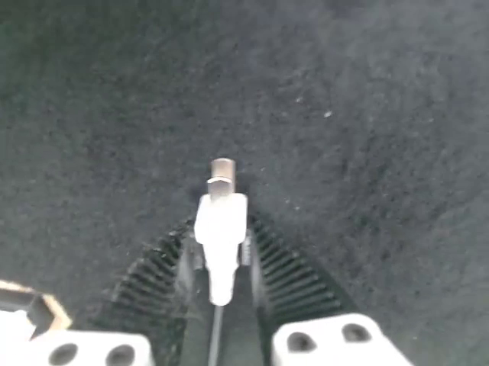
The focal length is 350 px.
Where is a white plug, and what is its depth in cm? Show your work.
Location: (220, 248)
Edges: (194, 227), (244, 238)
Size in pixels = sqrt((244 - 194)^2 + (238 - 227)^2) = 51 px
Physical size ≈ 1.7 cm
Distance = focal length * physical size / size in pixels = 350 * 1.7 / 51 = 11.7 cm
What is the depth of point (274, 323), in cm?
8.2
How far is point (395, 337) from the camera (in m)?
0.153
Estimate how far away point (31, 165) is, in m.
0.111
